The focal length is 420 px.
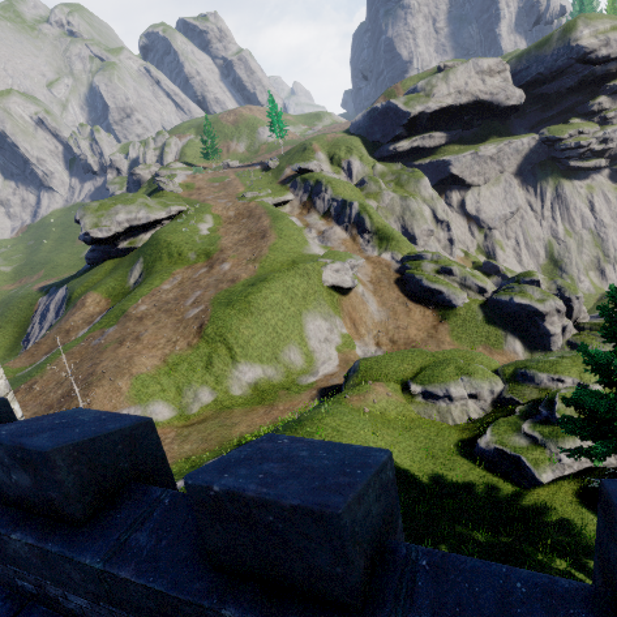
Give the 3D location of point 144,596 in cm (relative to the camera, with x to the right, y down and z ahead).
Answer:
(-143, 251, 375)

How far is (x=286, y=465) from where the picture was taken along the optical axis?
140 inches

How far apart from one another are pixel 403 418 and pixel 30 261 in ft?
267

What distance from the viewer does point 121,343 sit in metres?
33.4

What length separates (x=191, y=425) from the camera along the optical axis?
89.8 ft

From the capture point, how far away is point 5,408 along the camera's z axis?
21.4 ft

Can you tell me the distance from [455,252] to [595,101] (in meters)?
35.3

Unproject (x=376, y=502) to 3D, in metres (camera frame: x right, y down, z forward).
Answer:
(0.55, 1.58, 3.46)

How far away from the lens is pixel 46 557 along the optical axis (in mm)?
4300

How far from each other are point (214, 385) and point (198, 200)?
3675cm

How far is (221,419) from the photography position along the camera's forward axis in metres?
27.7

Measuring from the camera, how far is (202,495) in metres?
3.31

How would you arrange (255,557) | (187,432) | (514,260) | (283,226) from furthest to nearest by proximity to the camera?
(514,260), (283,226), (187,432), (255,557)

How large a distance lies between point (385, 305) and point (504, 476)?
22474 millimetres

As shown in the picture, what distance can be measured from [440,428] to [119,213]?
157 feet

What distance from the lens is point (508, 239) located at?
2589 inches

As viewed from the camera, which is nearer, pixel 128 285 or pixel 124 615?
pixel 124 615

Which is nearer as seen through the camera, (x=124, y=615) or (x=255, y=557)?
(x=255, y=557)

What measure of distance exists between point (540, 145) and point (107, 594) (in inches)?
3118

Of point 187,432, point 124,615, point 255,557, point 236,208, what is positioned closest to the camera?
point 255,557

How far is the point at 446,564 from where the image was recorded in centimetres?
334

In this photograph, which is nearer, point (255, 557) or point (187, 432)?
point (255, 557)

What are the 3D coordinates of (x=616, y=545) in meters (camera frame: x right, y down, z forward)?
(2.04, 1.57, 2.79)
